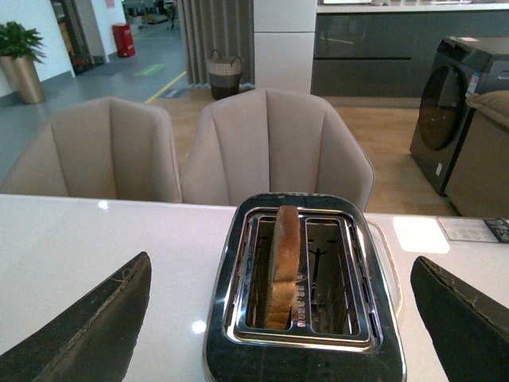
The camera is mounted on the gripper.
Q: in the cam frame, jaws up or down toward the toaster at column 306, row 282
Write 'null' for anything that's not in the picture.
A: Down
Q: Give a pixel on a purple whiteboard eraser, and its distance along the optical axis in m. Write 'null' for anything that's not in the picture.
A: null
